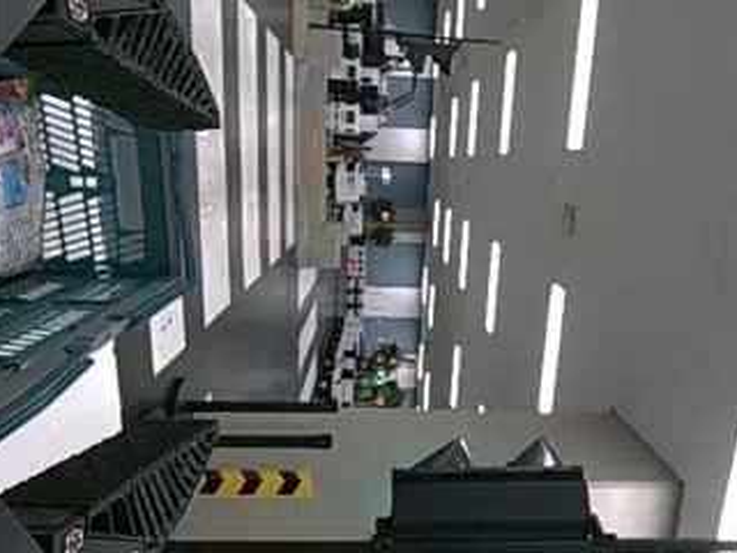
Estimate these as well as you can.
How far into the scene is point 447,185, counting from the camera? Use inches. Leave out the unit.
430.9
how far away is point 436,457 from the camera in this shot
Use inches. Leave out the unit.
78.0
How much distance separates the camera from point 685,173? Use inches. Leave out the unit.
99.4
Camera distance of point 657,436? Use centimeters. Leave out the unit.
270.9
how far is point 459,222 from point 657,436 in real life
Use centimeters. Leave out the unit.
719.3
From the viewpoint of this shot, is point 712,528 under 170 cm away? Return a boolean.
False
